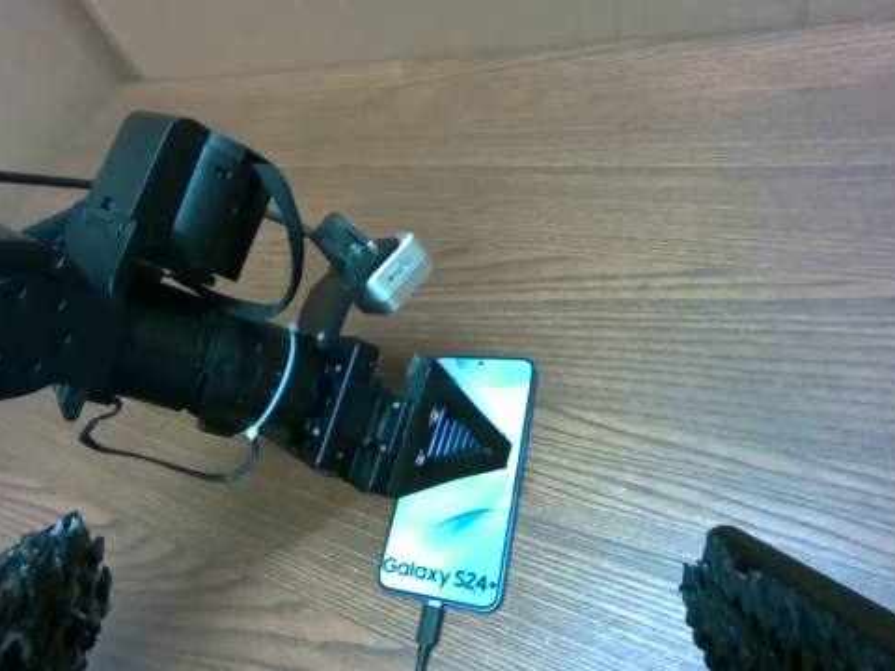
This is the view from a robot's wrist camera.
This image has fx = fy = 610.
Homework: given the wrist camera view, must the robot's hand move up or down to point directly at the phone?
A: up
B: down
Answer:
B
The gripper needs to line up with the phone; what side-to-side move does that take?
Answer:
0.8 inches to the right
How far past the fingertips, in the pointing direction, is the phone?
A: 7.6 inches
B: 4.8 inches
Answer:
A
